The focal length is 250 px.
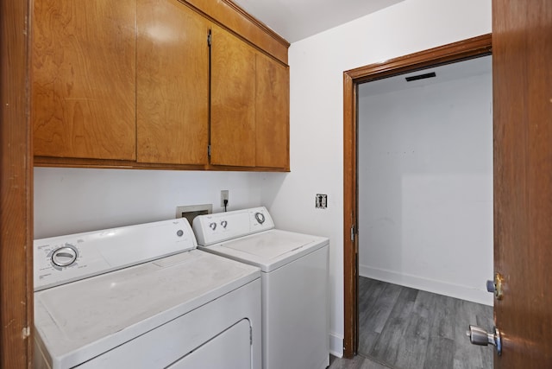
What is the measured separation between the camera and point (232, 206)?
215 centimetres

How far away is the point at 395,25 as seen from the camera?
65.7 inches

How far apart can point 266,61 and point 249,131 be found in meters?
0.59

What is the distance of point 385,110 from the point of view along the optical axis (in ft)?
10.5

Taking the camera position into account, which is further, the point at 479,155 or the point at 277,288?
the point at 479,155

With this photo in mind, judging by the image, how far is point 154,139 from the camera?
1.26 metres

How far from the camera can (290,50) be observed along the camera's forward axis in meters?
2.16

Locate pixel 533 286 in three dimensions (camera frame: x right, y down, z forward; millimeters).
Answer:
(434, 172, 430)

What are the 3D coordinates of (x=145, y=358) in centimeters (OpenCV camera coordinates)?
(-40, 53, 78)

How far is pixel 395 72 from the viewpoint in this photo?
5.61 ft

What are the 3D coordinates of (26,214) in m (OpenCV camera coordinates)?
(-0.35, 0.04, 0.36)

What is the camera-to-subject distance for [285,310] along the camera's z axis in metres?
1.34

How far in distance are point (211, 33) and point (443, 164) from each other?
8.83 feet

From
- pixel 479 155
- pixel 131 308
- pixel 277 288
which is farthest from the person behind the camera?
pixel 479 155

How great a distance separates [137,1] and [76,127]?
653 millimetres

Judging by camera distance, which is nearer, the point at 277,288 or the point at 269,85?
the point at 277,288

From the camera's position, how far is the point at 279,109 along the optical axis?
2.08 meters

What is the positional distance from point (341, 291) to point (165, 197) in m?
1.43

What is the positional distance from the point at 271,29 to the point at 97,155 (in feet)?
5.04

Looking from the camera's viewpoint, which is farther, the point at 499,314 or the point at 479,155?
the point at 479,155

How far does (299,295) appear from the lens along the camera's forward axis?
1.46m

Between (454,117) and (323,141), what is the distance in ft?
5.91

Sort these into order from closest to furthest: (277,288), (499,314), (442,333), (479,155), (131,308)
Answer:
1. (499,314)
2. (131,308)
3. (277,288)
4. (442,333)
5. (479,155)
